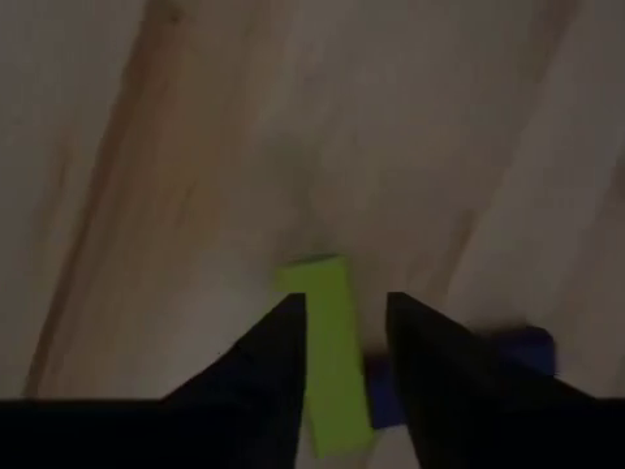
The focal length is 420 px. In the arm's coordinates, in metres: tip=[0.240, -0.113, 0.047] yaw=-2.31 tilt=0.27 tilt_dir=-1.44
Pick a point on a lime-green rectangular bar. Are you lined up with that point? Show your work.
Lime-green rectangular bar: pixel (324, 351)
Where the gripper would land: (318, 280)
Error right in the image: about 0.002 m
Error up in the image: about -0.026 m
Image right, in the arm's axes = (cos(yaw), sin(yaw)) = (cos(-2.31), sin(-2.31)) = (-0.674, -0.739)
Image up, in the arm's axes = (-sin(yaw), cos(yaw)) = (0.739, -0.674)
Move = error right * image right + error up * image up = 0.002 * (-0.674, -0.739) + (-0.026) * (0.739, -0.674) = (-0.021, 0.016) m
New position = tip + move = (0.240, -0.113) + (-0.021, 0.016) = (0.219, -0.097) m
Length of the move = sqrt((-0.021)^2 + 0.016^2) = 0.026 m
Lined up (within 0.02 m)? 0.026 >= 0.02, so no
